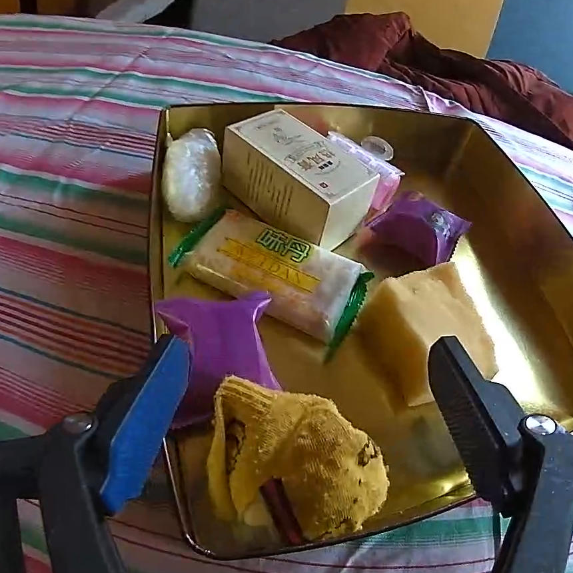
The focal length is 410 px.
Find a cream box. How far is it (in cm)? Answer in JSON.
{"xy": [300, 177], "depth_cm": 24.2}
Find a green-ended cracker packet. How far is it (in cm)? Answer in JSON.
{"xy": [270, 274], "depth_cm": 22.4}
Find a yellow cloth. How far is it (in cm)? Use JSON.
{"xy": [303, 457], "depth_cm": 12.8}
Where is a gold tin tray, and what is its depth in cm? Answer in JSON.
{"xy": [563, 230], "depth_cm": 26.1}
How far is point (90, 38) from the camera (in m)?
0.454
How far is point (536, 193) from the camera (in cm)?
28.4
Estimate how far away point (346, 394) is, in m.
0.204
